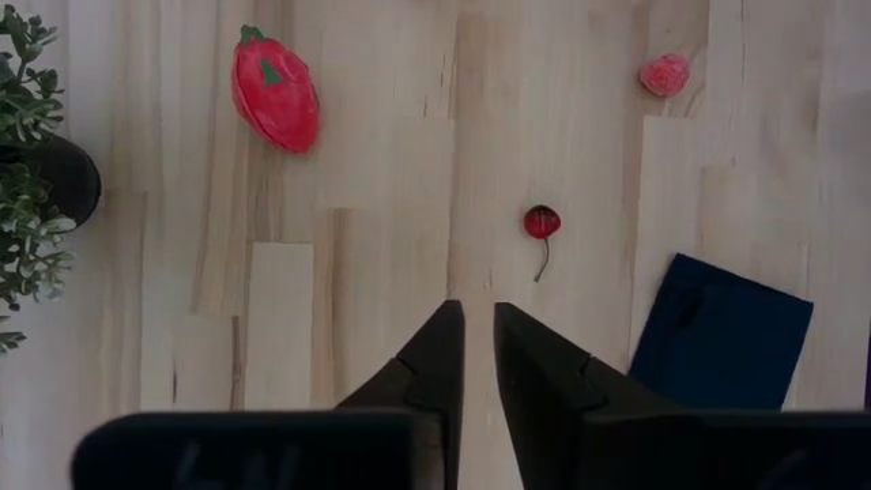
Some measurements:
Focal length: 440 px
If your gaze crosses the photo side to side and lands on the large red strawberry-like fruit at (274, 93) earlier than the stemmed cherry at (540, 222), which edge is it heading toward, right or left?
Right
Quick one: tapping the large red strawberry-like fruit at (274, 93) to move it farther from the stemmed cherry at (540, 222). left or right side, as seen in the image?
Right
